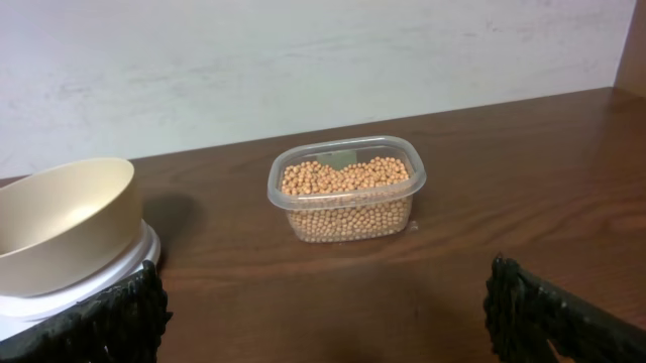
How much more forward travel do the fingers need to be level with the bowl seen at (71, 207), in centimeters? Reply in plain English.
Along the tool axis, the bowl seen at (71, 207) sits beyond the tool tip by 25.6 cm.

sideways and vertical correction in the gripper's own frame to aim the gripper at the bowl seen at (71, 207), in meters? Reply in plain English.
To center the bowl seen at (71, 207) on the tool axis, the gripper moves 0.291 m to the left and 0.114 m down.

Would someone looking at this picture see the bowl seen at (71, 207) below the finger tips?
No.

